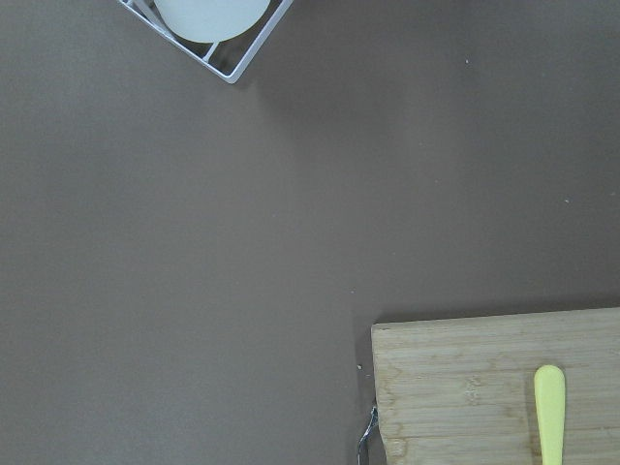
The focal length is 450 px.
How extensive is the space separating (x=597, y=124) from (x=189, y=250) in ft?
1.111

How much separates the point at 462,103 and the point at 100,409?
38.6cm

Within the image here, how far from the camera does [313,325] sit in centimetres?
36.3

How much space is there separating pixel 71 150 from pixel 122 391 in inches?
8.07

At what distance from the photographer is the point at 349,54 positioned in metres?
0.362

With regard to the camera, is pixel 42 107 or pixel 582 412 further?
pixel 42 107

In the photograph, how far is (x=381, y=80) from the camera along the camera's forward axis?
1.184 feet

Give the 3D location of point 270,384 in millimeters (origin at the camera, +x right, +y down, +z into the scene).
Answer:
(-32, 121, 365)

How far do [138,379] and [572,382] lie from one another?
1.113 feet

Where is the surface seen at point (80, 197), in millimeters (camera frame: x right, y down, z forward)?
(-191, -32, 375)

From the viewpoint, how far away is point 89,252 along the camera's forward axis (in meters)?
0.374

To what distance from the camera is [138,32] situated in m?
0.372

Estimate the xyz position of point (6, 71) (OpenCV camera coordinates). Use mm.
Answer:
(-257, -139, 379)

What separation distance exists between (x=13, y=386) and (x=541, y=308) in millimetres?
437

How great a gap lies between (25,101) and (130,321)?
20.5cm

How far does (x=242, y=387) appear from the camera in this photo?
1.202 feet

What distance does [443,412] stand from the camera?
13.43 inches

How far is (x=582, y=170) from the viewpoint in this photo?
352 mm

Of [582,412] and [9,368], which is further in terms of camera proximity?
[9,368]

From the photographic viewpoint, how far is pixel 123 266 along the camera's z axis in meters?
0.372
